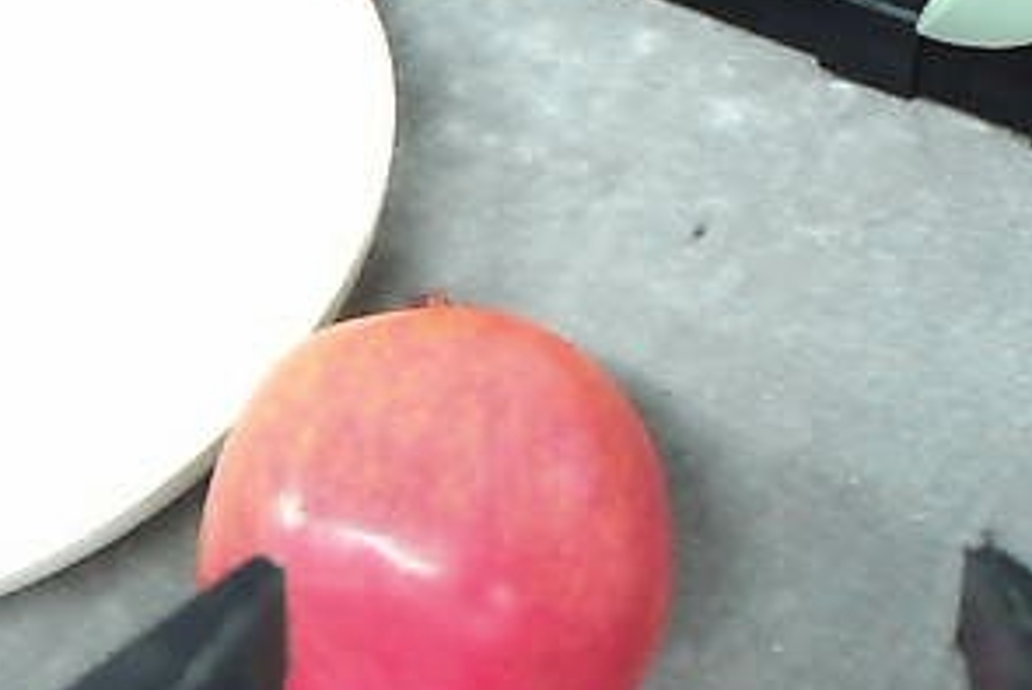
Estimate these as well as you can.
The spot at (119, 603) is 0 millimeters above the tabletop.
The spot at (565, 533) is 60 millimeters above the tabletop.
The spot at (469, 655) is 57 millimeters above the tabletop.
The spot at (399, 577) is 67 millimeters above the tabletop.
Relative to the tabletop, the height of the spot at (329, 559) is 68 millimeters.
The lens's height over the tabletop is 278 millimeters.
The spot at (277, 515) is 69 millimeters above the tabletop.
